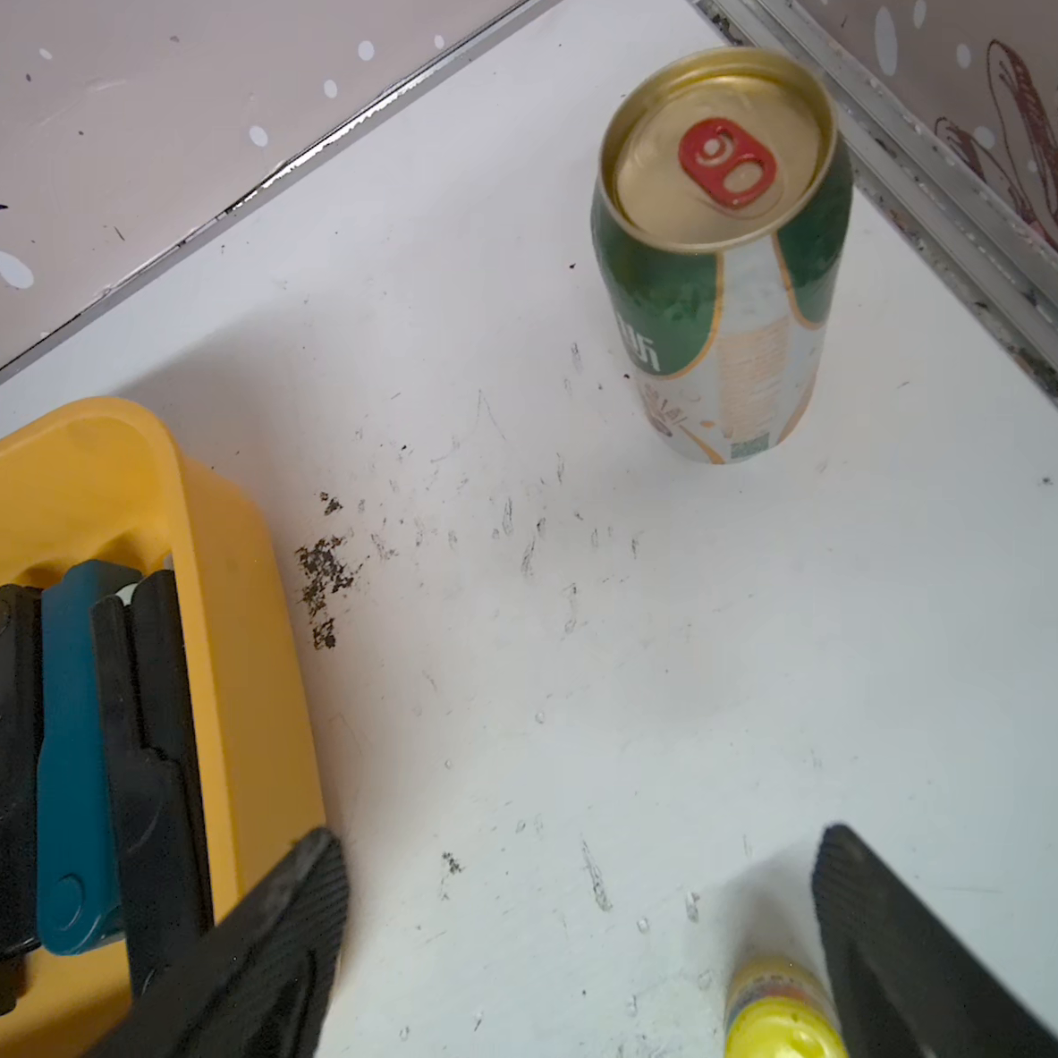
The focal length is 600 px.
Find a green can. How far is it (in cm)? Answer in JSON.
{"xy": [723, 254], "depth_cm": 13.3}
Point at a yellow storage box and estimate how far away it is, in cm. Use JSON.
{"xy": [245, 580], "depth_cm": 22.3}
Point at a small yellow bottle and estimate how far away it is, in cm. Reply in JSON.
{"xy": [779, 1011], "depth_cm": 16.0}
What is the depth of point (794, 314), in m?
0.15
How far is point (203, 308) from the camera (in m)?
0.33
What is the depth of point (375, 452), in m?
0.28
